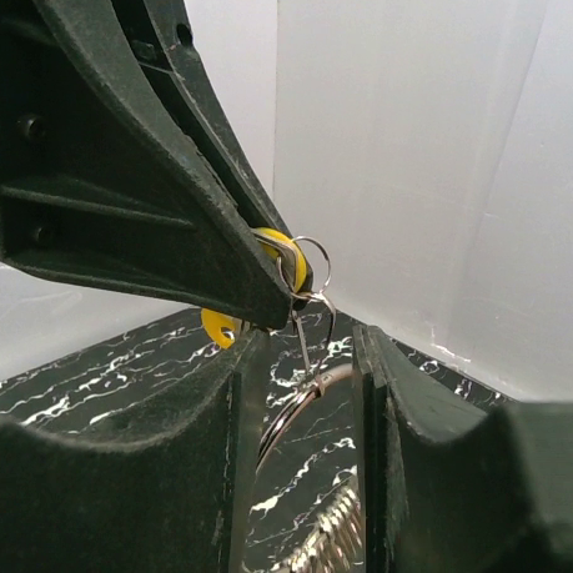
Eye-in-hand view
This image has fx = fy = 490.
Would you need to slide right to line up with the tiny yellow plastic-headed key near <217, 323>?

Nope

